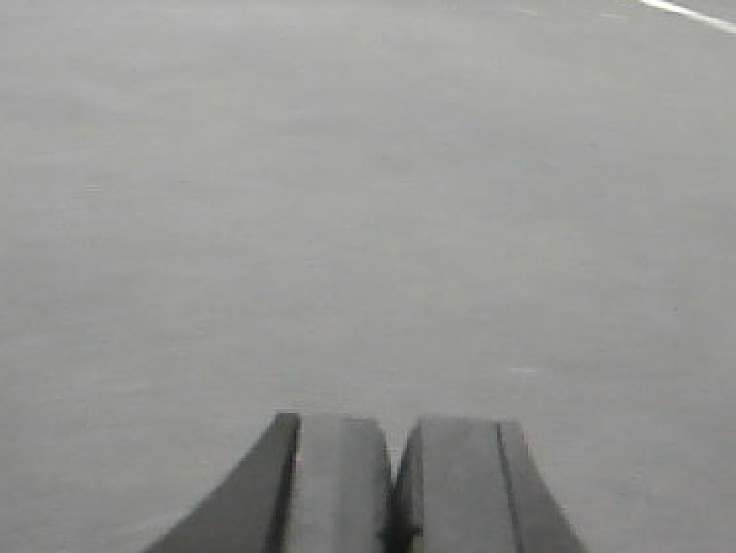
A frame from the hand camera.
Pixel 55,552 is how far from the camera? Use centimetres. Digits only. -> 27.7
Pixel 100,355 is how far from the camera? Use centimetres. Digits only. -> 36.8
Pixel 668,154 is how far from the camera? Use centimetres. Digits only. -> 63.9
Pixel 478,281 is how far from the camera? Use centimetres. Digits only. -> 45.1
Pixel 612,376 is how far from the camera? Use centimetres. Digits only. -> 38.7
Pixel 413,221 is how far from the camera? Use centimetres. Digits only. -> 51.2
